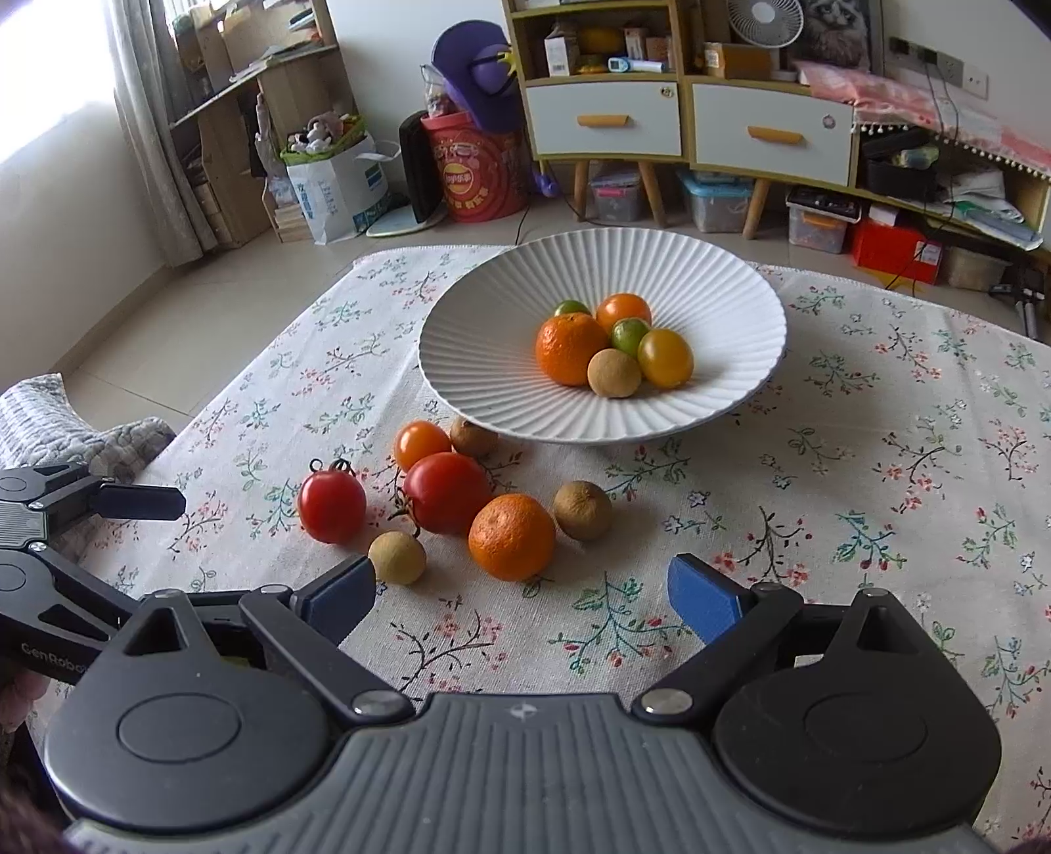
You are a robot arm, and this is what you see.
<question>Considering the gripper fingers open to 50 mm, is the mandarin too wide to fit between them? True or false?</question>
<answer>false</answer>
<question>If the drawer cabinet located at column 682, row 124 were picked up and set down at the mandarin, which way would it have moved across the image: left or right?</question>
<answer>left</answer>
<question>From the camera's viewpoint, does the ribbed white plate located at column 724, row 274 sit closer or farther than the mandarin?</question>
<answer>farther</answer>
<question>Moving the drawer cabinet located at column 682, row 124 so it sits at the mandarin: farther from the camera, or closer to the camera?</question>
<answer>closer</answer>
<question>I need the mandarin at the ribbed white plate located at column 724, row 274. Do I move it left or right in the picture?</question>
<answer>right</answer>
